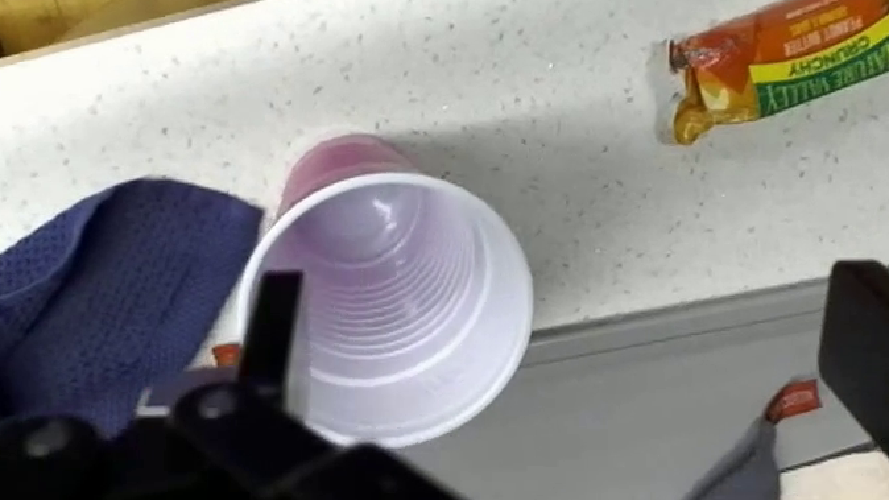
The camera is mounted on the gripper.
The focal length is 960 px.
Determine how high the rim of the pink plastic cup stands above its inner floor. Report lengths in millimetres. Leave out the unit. 115
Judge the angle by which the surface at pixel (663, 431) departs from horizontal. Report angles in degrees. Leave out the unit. 0
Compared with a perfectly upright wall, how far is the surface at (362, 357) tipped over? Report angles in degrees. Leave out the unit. 11
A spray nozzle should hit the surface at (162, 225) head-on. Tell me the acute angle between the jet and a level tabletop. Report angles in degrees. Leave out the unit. 83
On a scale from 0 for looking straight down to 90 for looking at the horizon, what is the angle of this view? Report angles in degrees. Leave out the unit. 23
